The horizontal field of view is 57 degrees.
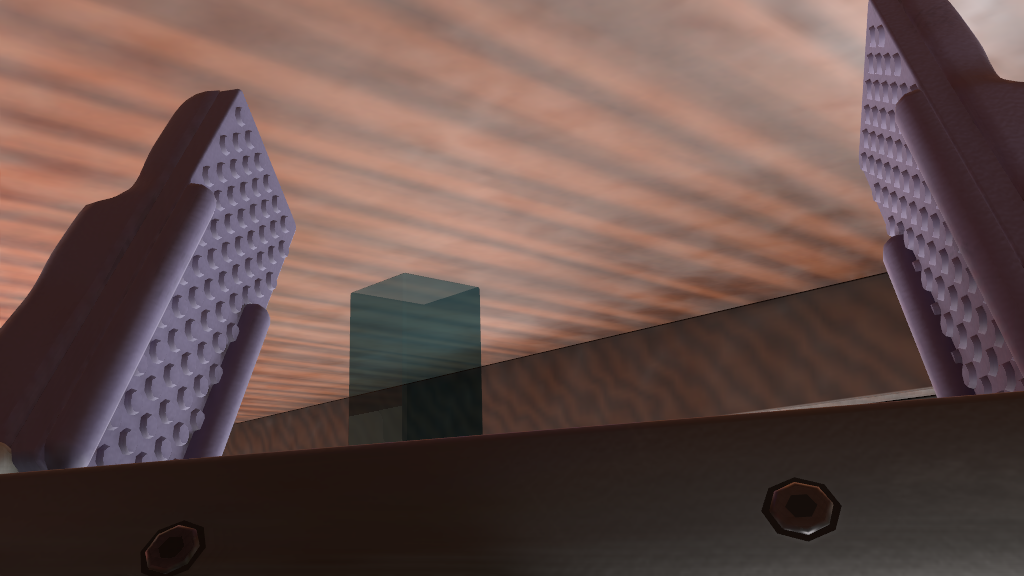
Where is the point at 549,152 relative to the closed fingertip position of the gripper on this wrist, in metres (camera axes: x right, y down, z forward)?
(0.012, -0.040, 0.314)

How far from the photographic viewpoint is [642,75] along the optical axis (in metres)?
0.39

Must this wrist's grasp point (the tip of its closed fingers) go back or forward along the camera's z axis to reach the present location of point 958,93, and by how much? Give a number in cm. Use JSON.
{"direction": "back", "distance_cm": 4.0}

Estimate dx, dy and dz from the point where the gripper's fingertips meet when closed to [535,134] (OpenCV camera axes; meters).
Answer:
(0.005, -0.046, 0.292)

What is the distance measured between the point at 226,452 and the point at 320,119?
44.80 inches

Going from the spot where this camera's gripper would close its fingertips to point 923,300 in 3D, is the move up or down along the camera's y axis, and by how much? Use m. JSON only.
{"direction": "down", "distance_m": 0.028}

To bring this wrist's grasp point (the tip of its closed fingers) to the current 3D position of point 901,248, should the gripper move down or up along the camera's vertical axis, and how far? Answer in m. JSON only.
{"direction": "down", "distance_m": 0.021}

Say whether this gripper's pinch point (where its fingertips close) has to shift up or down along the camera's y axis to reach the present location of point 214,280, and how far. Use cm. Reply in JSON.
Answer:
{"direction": "down", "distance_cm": 2.5}

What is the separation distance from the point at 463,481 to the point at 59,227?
1.808 feet

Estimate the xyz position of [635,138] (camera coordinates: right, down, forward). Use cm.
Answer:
(5.9, -7.1, 45.1)

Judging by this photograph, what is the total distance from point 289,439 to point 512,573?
1306mm

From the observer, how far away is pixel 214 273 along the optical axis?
13.4cm

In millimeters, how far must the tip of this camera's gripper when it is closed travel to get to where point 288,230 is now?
48

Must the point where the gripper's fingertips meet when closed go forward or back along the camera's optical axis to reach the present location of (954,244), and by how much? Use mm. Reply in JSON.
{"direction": "back", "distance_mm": 46}

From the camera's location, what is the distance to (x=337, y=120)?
1.386 feet

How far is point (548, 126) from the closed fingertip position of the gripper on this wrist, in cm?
28.8

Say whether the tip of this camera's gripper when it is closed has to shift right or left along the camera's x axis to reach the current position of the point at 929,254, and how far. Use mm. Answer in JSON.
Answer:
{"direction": "right", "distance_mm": 44}

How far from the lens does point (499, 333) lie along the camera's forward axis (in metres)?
0.87

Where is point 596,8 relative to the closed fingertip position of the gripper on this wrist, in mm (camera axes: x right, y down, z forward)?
(24, -74, 188)

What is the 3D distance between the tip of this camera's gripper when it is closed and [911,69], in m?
0.06
